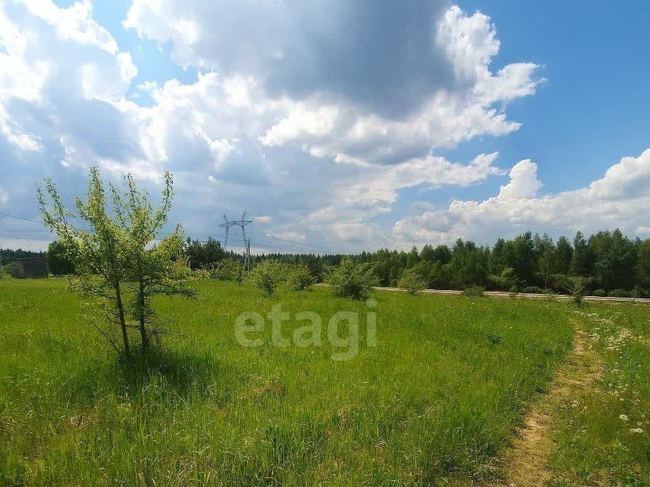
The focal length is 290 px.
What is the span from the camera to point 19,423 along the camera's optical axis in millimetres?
3533

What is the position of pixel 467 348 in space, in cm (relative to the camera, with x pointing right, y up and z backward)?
(414, -312, -895)

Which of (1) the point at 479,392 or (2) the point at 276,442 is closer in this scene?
(2) the point at 276,442

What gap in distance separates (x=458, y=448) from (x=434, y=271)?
6635 centimetres

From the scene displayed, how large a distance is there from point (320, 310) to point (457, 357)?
695 centimetres

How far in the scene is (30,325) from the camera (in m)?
8.07

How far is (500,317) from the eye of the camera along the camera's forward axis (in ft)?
50.3

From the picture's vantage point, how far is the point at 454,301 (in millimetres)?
23254

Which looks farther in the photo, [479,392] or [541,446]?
[479,392]

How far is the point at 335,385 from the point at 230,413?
79.5 inches

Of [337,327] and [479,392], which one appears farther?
[337,327]

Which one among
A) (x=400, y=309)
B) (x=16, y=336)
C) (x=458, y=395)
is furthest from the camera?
(x=400, y=309)

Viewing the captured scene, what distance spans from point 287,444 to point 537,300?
114 feet

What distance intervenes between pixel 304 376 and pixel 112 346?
471 cm

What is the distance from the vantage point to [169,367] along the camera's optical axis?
554 cm

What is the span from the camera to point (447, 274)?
65.8 m

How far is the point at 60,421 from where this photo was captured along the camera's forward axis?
368 centimetres

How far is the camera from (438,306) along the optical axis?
18.6m

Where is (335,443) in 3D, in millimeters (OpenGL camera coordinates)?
(120, -2652, -3870)

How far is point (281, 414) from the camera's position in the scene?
435 cm

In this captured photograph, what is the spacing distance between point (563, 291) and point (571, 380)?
206 feet

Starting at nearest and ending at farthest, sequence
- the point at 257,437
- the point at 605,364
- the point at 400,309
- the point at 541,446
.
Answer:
the point at 257,437
the point at 541,446
the point at 605,364
the point at 400,309

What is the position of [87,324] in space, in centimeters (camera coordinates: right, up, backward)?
(-737, -254, -855)
